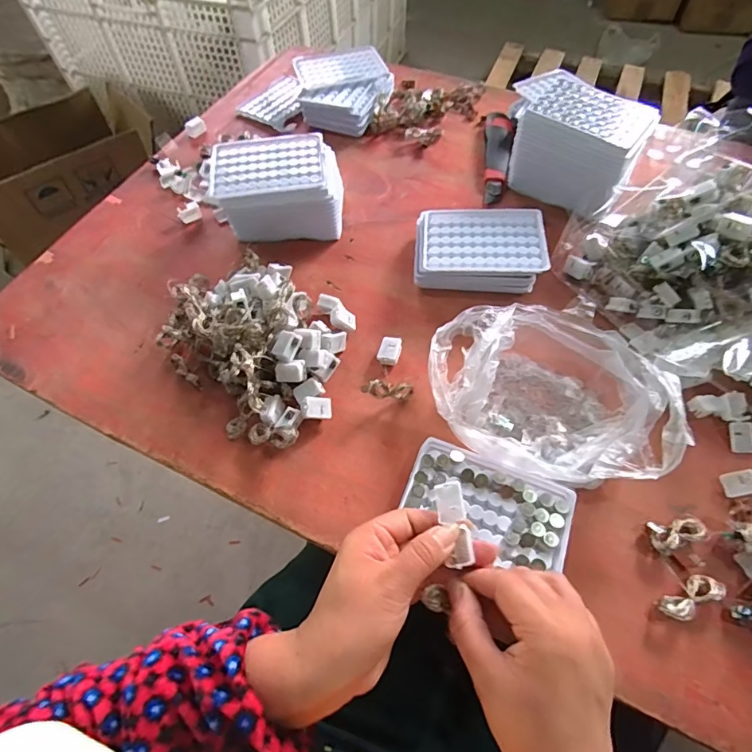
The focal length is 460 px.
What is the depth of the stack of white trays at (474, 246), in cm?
51.2
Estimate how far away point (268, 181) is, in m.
0.512
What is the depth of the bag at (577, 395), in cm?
41.5
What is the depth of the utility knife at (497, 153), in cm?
61.8
